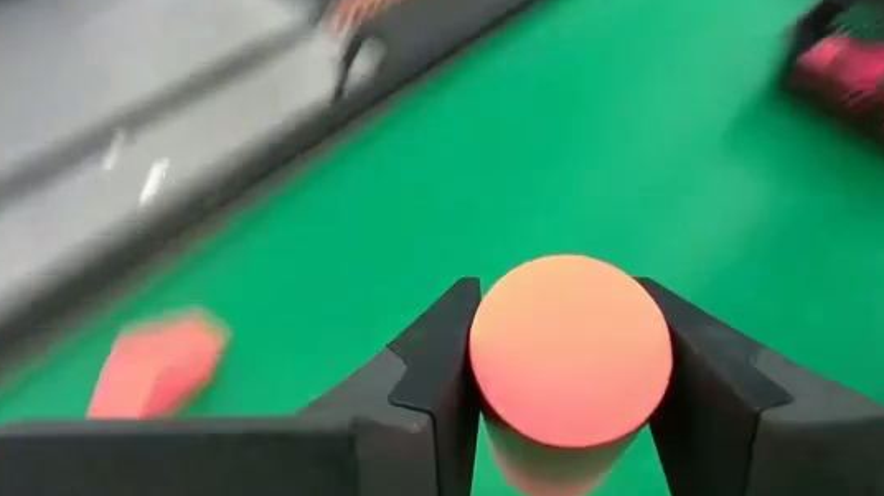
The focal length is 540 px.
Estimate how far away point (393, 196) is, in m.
0.341
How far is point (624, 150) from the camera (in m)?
0.380
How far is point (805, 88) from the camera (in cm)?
40.5
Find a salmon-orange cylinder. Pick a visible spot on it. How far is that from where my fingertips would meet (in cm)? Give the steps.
Where the fingertips would meet: at (560, 301), depth ≈ 11.0 cm
Salmon-orange cylinder: at (571, 350), depth ≈ 7.7 cm
Ahead = object depth - fingertip depth = 7.7 - 11.0 = -3.3 cm
Right of the fingertips ≈ -0.1 cm
Down from the fingertips ≈ 0.1 cm
Total distance = √(ahead² + right² + down²) = √((-3.3)² + (-0.1)² + 0.1²) = 3.3 cm
